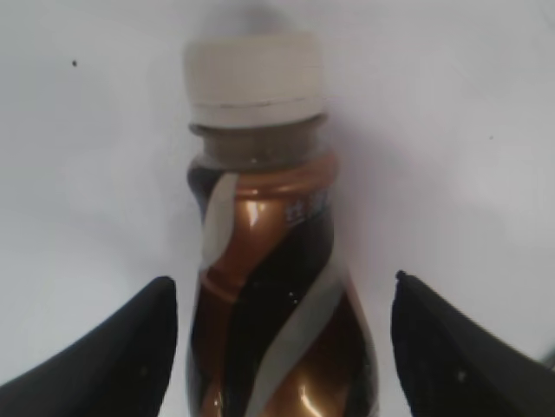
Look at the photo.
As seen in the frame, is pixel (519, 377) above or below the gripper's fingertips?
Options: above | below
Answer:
below
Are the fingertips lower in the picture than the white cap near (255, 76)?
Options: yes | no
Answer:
yes
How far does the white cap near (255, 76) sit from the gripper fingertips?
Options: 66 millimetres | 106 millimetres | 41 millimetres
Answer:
66 millimetres
